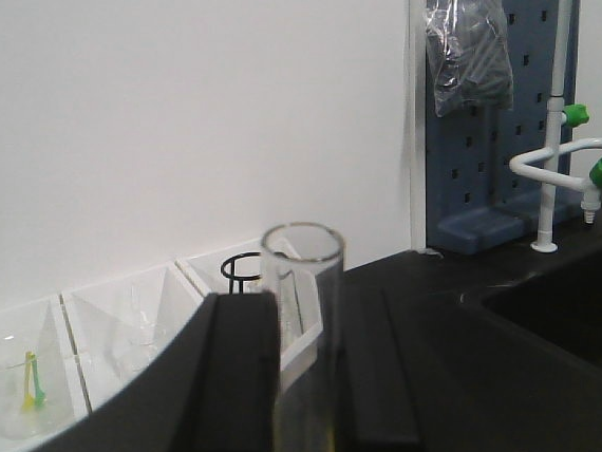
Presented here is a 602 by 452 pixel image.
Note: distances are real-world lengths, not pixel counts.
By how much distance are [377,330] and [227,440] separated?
0.114 ft

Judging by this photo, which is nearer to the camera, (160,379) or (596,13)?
(160,379)

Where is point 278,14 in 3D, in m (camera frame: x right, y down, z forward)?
(-0.033, -0.311, 0.753)

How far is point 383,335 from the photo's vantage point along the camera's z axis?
0.096 metres

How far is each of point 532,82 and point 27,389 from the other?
99.5 cm

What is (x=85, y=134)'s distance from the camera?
0.670 m

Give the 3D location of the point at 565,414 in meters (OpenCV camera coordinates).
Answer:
(0.293, 0.209, 0.599)

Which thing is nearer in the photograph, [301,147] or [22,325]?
[22,325]

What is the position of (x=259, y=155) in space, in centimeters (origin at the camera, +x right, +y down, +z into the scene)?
(-6.5, -10.9, 80.6)

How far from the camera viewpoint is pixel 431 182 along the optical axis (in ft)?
3.182

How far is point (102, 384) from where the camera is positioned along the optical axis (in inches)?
26.34

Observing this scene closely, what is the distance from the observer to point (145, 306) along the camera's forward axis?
30.14 inches

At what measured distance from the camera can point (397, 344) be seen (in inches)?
3.69

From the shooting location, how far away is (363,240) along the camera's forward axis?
3.155 ft

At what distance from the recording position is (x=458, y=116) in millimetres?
951

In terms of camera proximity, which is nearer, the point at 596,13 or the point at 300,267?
the point at 300,267

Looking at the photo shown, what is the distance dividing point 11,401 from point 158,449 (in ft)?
2.251

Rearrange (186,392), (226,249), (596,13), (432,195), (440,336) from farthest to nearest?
(596,13) > (432,195) > (226,249) > (440,336) > (186,392)

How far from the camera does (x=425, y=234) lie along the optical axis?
1010 millimetres

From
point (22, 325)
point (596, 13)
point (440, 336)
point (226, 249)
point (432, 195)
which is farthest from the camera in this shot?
point (596, 13)

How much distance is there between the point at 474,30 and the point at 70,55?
62.2 centimetres

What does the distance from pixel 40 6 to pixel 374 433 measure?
26.80 inches

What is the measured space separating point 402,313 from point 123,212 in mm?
437
